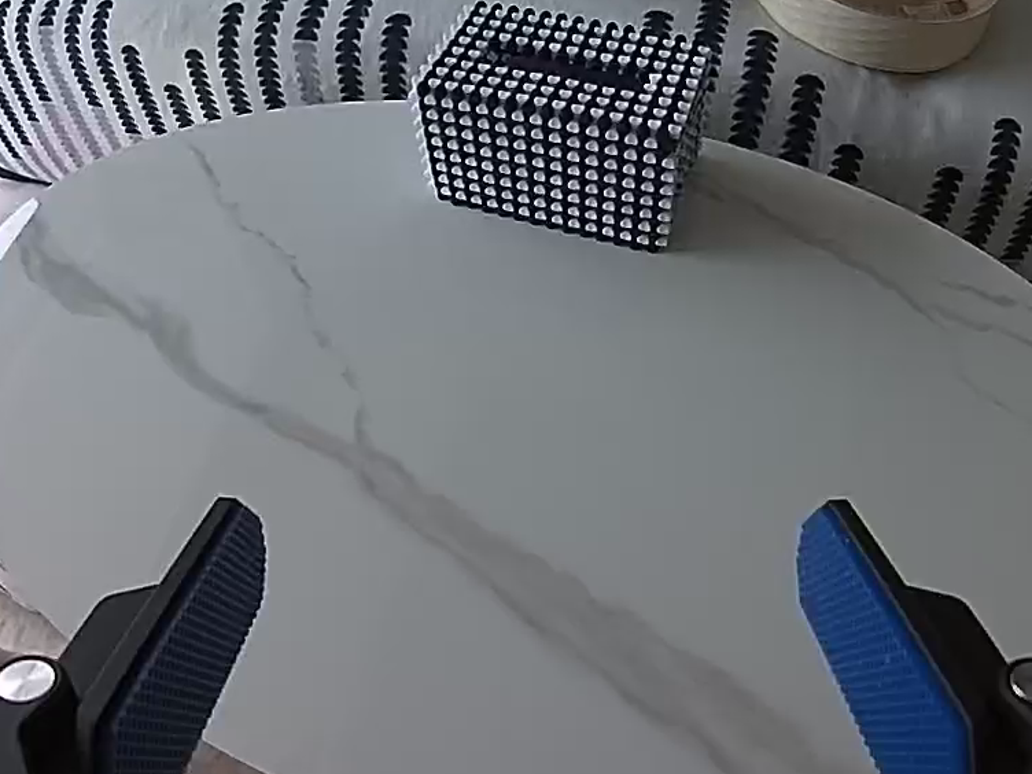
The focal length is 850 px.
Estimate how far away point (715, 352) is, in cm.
54.4
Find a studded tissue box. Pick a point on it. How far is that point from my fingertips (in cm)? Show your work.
Where the fingertips would meet: at (539, 528), depth ≈ 12.9 cm
Studded tissue box: at (550, 120), depth ≈ 53.5 cm
Ahead = object depth − fingertip depth = 53.5 − 12.9 = 40.6 cm
Right of the fingertips ≈ 1.1 cm
Down from the fingertips ≈ -14.9 cm
Total distance = √(ahead² + right² + down²) = √(40.6² + 1.1² + (-14.9)²) = 43.3 cm
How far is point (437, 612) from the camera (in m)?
0.448
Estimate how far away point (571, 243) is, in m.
0.605
